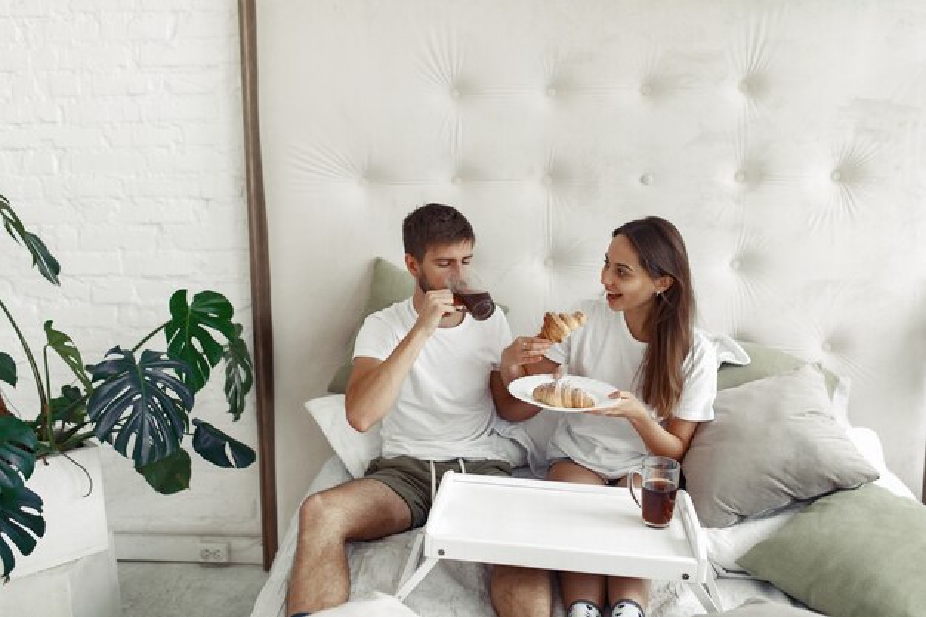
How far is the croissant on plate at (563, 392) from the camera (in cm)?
167.1
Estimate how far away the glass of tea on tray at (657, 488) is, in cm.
146.1
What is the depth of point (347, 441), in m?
2.050
